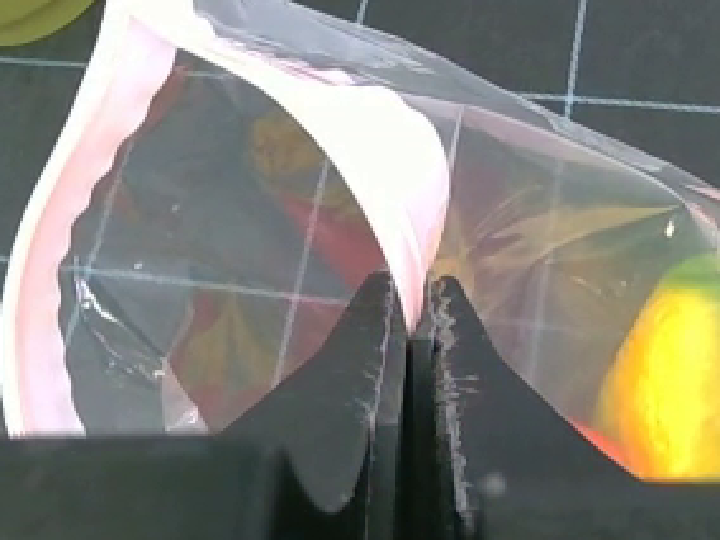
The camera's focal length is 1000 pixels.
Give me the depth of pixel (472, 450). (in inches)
3.4 inches
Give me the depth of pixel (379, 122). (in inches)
5.5 inches
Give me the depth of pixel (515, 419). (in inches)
3.7 inches
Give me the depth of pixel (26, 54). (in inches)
20.8 inches
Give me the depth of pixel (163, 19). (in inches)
6.7 inches
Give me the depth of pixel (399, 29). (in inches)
18.8 inches
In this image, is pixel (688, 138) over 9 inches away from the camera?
yes
